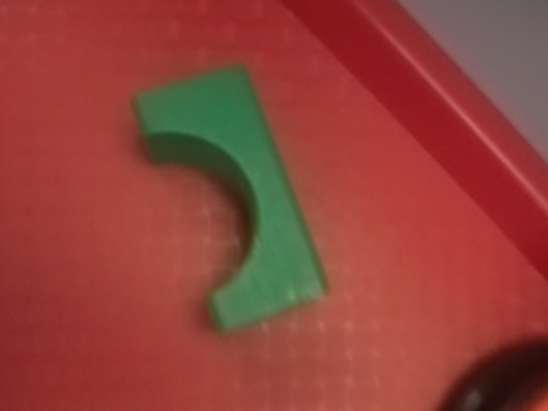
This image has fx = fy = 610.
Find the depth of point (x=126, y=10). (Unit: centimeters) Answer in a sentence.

In camera coordinates, point (x=126, y=10) has a depth of 18.6 centimeters.

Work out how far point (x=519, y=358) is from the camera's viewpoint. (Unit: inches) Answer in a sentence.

The distance between the lens and point (x=519, y=358) is 7.0 inches.

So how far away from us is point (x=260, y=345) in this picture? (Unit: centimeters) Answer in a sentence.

Seen from the camera, point (x=260, y=345) lies at a depth of 17.4 centimeters.

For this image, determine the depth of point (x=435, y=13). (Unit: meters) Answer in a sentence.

The camera is separated from point (x=435, y=13) by 0.186 meters.

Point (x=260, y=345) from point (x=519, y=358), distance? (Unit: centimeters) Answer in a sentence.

Taking depth into account, point (x=260, y=345) and point (x=519, y=358) are 8.0 centimeters apart.

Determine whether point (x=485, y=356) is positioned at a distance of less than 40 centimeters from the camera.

yes

